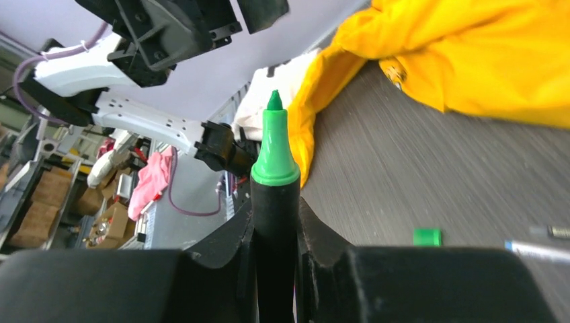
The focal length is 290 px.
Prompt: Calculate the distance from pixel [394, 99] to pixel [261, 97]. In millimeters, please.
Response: Best guess: 350 mm.

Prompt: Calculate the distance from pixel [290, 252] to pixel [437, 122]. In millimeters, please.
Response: Best guess: 411 mm.

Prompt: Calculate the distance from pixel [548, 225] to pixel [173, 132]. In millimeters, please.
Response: Best guess: 572 mm.

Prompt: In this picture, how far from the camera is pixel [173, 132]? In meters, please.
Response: Depth: 0.566 m.

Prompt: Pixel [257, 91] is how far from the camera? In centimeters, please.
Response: 76.5 cm or so.

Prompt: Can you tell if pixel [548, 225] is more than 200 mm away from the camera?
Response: Yes

